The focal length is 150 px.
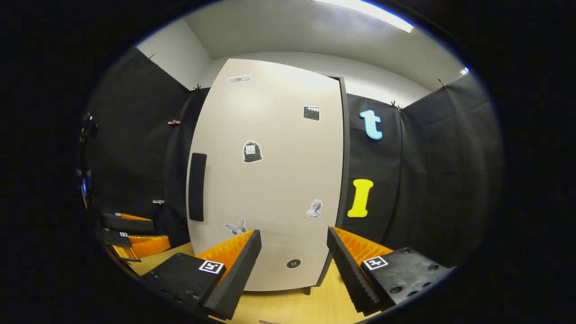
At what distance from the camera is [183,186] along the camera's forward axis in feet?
2.786

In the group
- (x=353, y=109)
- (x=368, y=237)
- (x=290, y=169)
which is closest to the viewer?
(x=290, y=169)

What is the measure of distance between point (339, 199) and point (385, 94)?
4.289 feet

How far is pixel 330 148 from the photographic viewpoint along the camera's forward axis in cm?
32.4

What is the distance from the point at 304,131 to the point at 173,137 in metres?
1.106

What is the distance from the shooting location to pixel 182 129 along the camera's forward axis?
873mm

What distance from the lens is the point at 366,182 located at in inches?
33.08

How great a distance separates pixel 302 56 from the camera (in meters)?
1.103

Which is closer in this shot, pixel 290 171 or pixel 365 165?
pixel 290 171

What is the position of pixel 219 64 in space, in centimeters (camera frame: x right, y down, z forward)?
(-78.4, -128.9, 108.5)

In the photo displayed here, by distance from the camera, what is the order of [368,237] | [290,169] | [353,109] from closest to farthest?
[290,169] → [368,237] → [353,109]

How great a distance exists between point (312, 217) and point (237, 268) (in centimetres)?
25.8

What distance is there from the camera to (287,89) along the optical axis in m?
0.319

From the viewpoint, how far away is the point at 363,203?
0.820 meters

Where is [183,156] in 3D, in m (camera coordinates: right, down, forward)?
(-0.778, -0.073, 0.852)

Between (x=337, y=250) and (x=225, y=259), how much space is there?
0.299 feet

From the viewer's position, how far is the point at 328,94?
342 mm

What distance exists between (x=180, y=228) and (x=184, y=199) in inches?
12.81

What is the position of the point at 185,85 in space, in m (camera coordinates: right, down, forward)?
(-0.956, -0.841, 0.862)

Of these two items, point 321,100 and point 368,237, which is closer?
point 321,100

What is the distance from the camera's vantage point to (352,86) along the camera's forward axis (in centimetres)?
97.8

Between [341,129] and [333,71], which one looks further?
[333,71]

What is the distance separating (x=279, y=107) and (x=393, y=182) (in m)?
0.958
